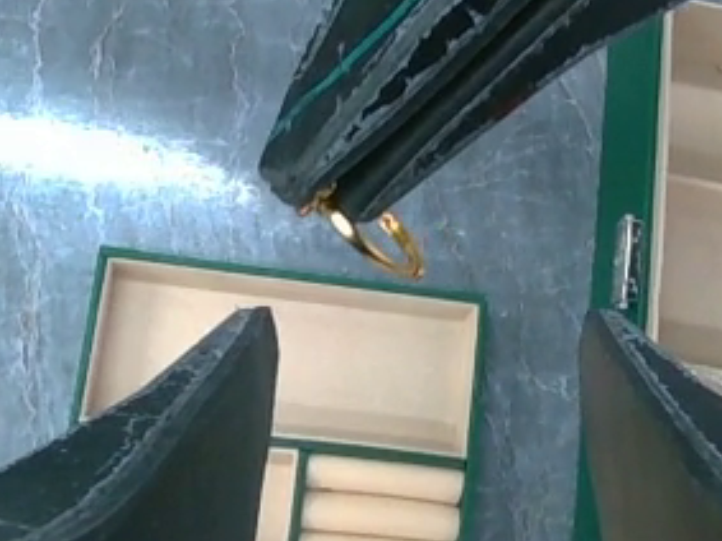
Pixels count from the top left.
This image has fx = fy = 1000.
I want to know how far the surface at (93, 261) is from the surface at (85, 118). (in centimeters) 6.0
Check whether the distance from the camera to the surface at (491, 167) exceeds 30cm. Yep.
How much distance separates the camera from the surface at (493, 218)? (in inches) 17.2
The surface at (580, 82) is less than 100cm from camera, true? Yep.
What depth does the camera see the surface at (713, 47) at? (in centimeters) 42.3
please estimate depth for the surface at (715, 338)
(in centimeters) 43.6
